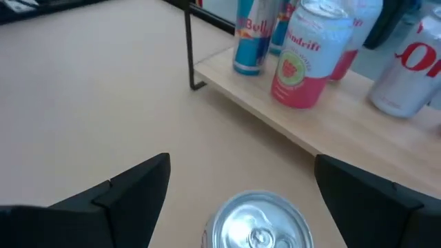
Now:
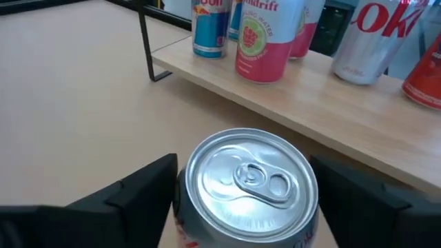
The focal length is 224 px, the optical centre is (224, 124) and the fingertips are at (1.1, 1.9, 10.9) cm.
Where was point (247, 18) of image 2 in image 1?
[288, 52]
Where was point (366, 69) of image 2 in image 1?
[405, 103]
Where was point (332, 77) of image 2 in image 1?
[367, 104]
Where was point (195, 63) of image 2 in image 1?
[234, 79]
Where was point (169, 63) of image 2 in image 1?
[210, 79]
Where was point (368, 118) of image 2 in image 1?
[396, 154]
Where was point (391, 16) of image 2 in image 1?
[438, 58]
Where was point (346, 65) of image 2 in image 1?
[384, 97]
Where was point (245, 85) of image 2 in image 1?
[279, 108]
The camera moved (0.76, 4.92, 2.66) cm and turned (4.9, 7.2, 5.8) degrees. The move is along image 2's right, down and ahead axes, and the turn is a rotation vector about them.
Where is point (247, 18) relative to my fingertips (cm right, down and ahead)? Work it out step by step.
Match in image 1: (288, 52)
Lens distortion: small
Without the rotation = (288, 52) rotated by (-4.9, -7.2, -5.8) degrees = (251, 70)
Parallax in y = 70 - 18 = 52 px
Pixels from centre = 70 - 124 = -54 px
Depth = (focal length * move down - pixels from centre * move ahead) / parallax = (224 * 4.92 - (-54) * 2.66) / 52 = (1102.08 - (-143.64)) / 52 = 1245.72 / 52 = 24.0 cm
Right of the camera = (x - centre x) * depth / focal length = (247 - 224) * 24.0 / 224 = 2.5 cm
Down from the camera = (y - centre y) * depth / focal length = (18 - 124) * 24.0 / 224 = -11.4 cm
From the fingertips = (right, down, depth) - fingertips = (2.5, -11.4, 24.0) - (1.1, 1.9, 10.9) = (1.4, -13.3, 13.1) cm
Is that point where the fingertips would close? no
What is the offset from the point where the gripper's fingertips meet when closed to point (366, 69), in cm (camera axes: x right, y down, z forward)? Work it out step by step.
Match in image 1: (405, 103)
Lens distortion: small
Without the rotation = (405, 103) rotated by (-4.9, -7.2, -5.8) degrees = (360, 108)
Parallax in y = 108 - 69 = 39 px
Pixels from centre = 108 - 124 = -16 px
Depth = (focal length * move down - pixels from centre * move ahead) / parallax = (224 * 4.92 - (-16) * 2.66) / 39 = (1102.08 - (-42.56)) / 39 = 1144.64 / 39 = 29.3 cm
Right of the camera ~ 18.9 cm
Down from the camera ~ -7.3 cm
From the fingertips = (right, down, depth) - fingertips = (18.9, -7.3, 29.3) - (1.1, 1.9, 10.9) = (17.8, -9.2, 18.4) cm
Is that point where the fingertips would close? no
